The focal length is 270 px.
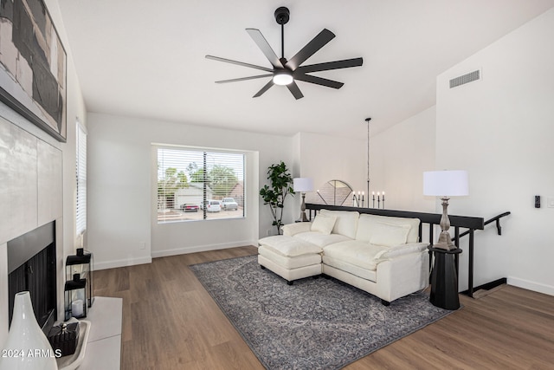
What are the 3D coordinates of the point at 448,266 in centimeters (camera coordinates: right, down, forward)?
(187, 88, 290)

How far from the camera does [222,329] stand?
251cm

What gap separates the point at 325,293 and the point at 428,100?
4.21 m

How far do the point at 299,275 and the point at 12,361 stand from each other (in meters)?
2.94

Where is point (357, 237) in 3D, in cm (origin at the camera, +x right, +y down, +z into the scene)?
(121, 80, 403)

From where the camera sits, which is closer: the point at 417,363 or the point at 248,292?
the point at 417,363

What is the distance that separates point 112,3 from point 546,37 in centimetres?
483

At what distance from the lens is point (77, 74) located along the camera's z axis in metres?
3.23

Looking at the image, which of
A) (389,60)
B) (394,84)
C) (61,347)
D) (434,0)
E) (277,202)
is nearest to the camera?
(61,347)

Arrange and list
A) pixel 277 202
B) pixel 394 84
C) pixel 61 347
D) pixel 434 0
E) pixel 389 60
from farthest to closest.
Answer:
1. pixel 277 202
2. pixel 394 84
3. pixel 389 60
4. pixel 434 0
5. pixel 61 347

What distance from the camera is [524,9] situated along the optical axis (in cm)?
315

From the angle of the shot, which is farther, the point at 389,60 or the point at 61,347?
the point at 389,60

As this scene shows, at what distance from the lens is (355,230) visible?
4168mm

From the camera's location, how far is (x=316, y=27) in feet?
9.42

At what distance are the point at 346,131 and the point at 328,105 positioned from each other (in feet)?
4.97

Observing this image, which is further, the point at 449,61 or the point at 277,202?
the point at 277,202

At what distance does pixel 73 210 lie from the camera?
2.80 m

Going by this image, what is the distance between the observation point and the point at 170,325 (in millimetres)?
2584

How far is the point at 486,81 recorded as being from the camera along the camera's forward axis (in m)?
3.82

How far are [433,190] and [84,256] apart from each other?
11.8 ft

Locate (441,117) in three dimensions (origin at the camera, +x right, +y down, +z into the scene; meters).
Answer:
(2.71, -1.11, 4.39)

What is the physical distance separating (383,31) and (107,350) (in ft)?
13.5

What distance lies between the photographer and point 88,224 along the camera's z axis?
420 cm
